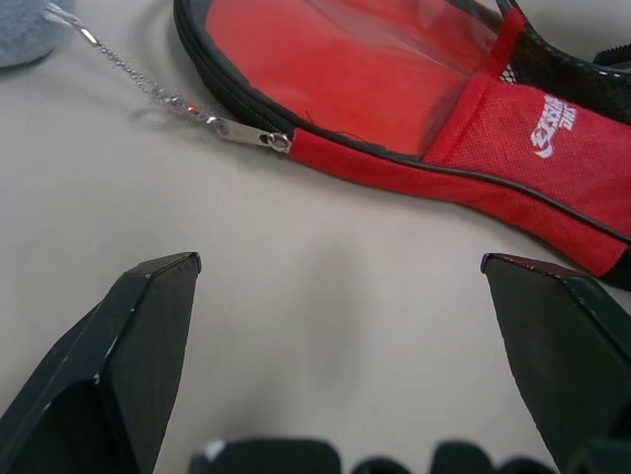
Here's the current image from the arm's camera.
Input: Depth-wise, pixel [181, 305] or pixel [608, 212]: which comes first?
Output: pixel [181, 305]
Input: Verify: pixel [619, 428] has smaller depth from the camera than pixel [622, 146].
Output: yes
Input: Ranking pixel [330, 381] and pixel [364, 216] by distance from the camera, which comes out farther?
Output: pixel [364, 216]
Input: How far does the camera sit from pixel [259, 171]?
Output: 17.9 centimeters
Input: how far is it pixel [181, 305] to pixel [259, 171]
Output: 9.8 centimeters
Input: How far is pixel [330, 381] from pixel [622, 146]?
Output: 16.4 centimeters
